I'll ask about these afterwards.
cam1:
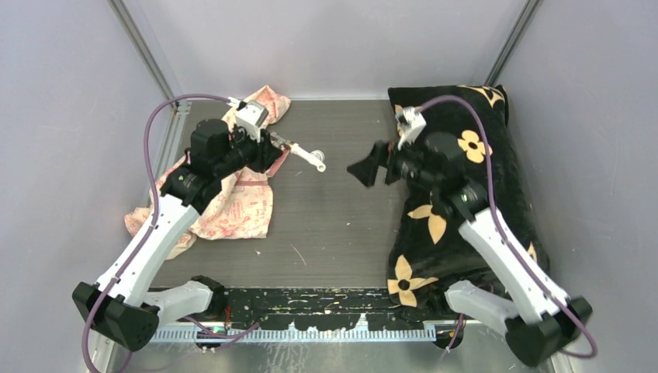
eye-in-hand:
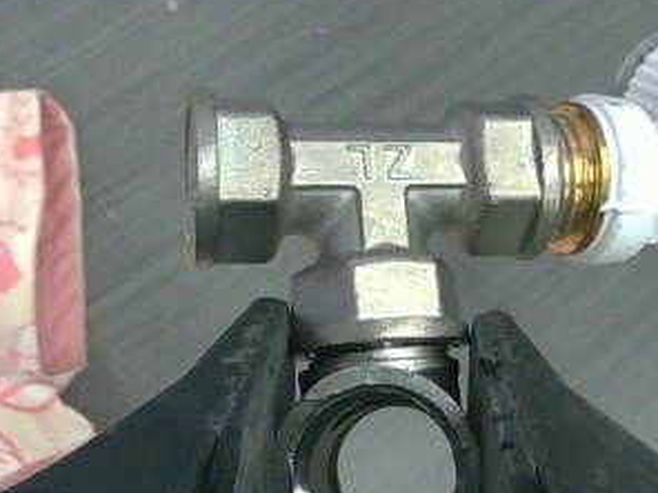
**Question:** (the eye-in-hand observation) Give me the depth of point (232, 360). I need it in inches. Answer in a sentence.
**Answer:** Looking through the camera, point (232, 360) is about 4.6 in away.

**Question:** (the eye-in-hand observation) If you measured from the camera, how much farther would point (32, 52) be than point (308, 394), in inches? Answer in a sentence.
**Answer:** Measured from the camera, point (32, 52) sits behind point (308, 394) by 13.6 in.

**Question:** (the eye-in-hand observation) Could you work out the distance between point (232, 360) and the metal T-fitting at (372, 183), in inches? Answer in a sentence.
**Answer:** Point (232, 360) and the metal T-fitting at (372, 183) are 1.3 in apart.

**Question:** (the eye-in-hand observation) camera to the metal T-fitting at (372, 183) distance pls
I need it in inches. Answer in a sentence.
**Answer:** The distance between the lens and the metal T-fitting at (372, 183) is 5.3 in.

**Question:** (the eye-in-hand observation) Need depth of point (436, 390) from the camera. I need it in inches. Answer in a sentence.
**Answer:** The camera depth at point (436, 390) is 4.9 in.

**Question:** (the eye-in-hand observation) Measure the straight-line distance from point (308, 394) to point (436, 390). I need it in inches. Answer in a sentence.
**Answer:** Going straight from point (308, 394) to point (436, 390) covers 0.7 in.

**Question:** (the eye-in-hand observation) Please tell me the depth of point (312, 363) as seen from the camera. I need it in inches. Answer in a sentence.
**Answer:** Measured from the camera, point (312, 363) is 5.2 in away.

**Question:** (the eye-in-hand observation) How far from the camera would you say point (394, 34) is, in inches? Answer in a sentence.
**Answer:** In camera coordinates, point (394, 34) has a depth of 18.9 in.

